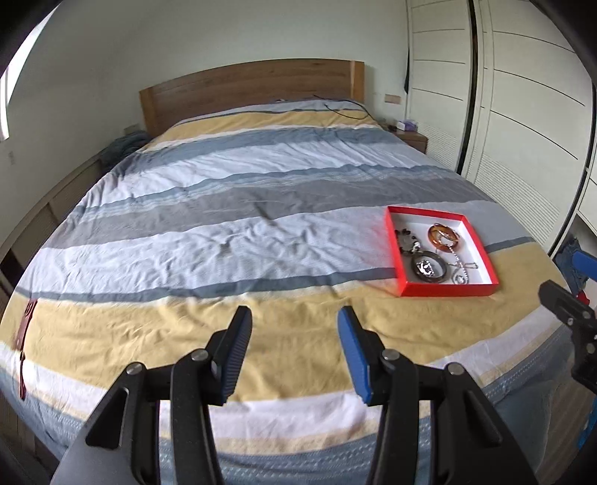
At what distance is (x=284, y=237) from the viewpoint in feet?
1.471

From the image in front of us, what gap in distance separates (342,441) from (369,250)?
31.8 centimetres

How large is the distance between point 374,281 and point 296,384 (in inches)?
8.09

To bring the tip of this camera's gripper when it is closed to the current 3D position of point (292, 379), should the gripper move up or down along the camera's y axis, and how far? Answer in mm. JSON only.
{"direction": "down", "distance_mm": 118}

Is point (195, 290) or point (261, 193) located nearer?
point (195, 290)

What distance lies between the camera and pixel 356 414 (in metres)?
0.203

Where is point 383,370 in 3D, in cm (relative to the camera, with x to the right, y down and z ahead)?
(3.2, 4.3, 7.1)

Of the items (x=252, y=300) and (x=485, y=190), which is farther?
(x=485, y=190)

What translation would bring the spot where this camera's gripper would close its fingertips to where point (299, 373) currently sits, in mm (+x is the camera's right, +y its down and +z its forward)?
(5, 112, 119)

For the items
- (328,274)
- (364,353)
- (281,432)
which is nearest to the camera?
(364,353)

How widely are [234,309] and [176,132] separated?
140.6 cm

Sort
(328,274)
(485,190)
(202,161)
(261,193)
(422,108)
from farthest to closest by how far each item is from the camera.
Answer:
(422,108)
(485,190)
(202,161)
(261,193)
(328,274)

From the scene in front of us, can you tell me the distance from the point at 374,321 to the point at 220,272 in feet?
0.858

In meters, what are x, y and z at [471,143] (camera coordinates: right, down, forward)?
(1.195, -0.731, 1.084)

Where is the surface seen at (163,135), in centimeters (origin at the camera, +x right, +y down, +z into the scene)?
(-87.9, -77.3, 120.8)

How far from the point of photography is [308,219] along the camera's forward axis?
0.485 meters

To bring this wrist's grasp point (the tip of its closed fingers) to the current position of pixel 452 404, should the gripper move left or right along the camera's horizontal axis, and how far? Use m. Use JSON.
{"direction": "right", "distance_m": 0.050}

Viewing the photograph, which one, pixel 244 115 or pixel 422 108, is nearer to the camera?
pixel 244 115

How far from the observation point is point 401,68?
1412 millimetres

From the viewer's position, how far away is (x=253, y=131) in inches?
44.68

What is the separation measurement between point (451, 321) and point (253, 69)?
6.221 feet

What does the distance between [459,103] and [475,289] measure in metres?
1.577

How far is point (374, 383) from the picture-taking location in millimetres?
66

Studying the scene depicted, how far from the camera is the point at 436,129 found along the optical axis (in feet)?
4.563

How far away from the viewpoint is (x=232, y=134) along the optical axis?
1.135m

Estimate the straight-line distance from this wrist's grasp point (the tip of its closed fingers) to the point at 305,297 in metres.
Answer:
0.215

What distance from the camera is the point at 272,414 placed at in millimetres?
212
